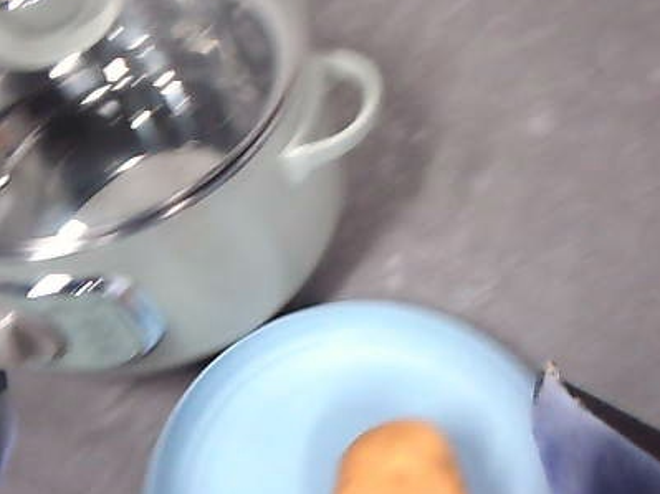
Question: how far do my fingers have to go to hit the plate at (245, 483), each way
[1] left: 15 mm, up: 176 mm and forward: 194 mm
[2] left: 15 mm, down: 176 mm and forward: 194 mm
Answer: [2]

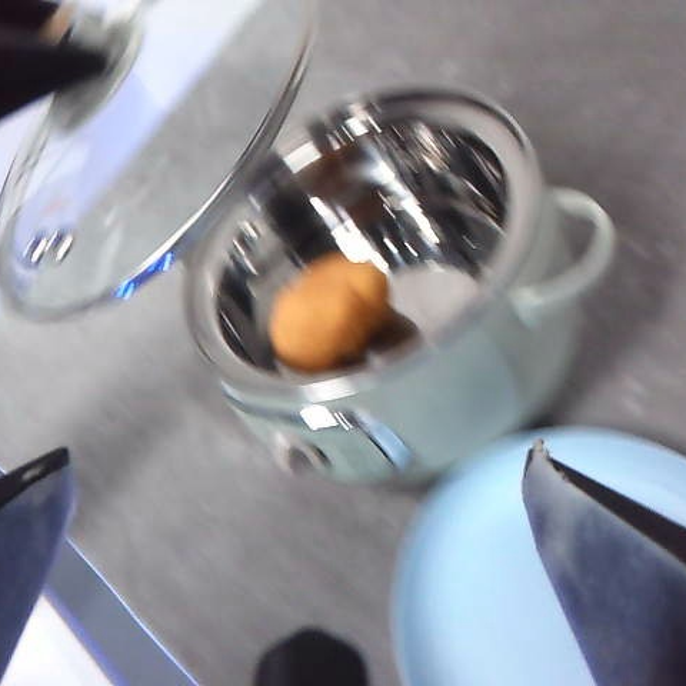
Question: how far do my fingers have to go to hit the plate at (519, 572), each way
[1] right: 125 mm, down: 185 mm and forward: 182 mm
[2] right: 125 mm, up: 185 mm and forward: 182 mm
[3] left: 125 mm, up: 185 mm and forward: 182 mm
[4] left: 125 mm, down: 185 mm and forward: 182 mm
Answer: [1]

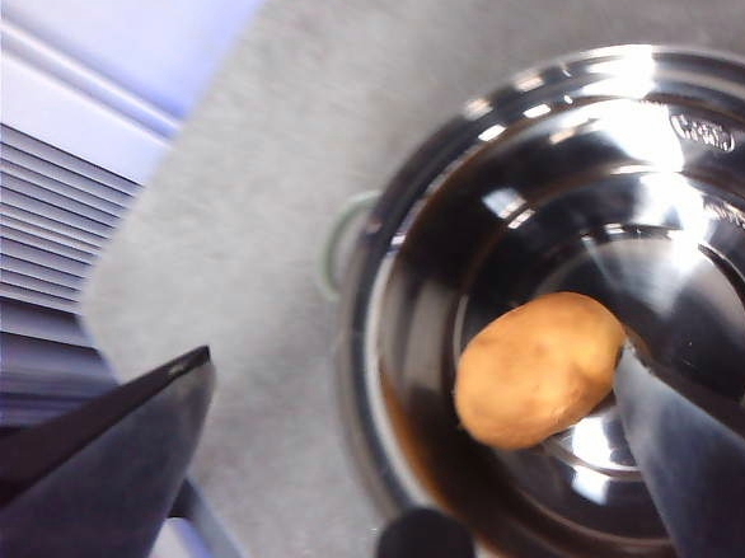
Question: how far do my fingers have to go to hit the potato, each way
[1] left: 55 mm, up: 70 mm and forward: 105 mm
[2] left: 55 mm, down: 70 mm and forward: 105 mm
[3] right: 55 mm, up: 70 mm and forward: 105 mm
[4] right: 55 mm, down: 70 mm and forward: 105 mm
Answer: [4]

